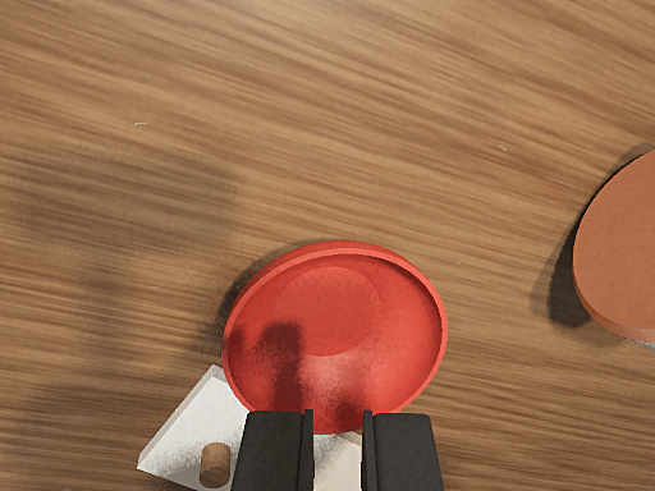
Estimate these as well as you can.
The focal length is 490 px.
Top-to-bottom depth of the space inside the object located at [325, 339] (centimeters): 2.8
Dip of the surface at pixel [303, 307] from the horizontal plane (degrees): 0
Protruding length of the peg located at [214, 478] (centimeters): 1.5
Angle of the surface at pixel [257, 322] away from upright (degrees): 55
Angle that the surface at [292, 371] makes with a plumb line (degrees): 54
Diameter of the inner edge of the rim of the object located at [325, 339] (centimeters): 9.0
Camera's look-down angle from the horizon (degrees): 63
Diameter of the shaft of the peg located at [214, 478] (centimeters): 1.4
